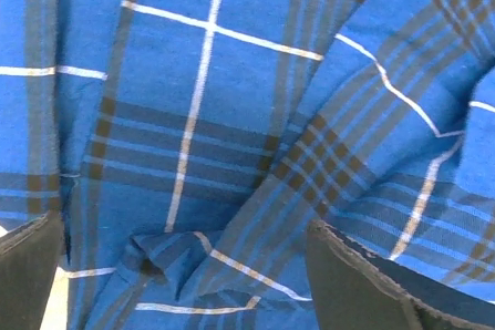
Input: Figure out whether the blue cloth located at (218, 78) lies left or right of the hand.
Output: Right
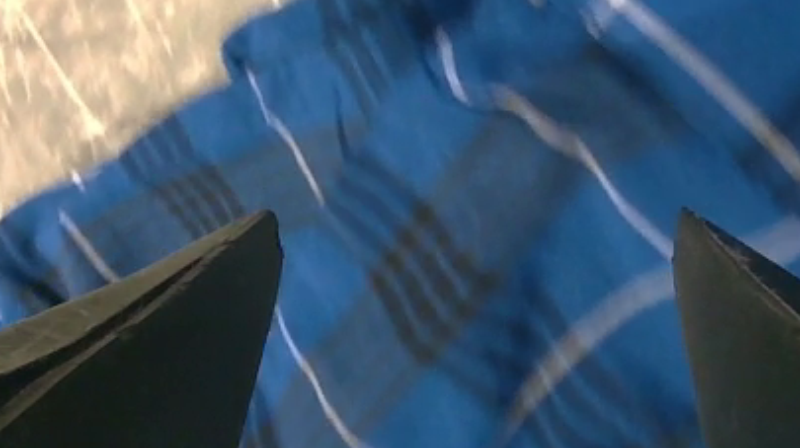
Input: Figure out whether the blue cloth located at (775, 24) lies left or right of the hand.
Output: Right
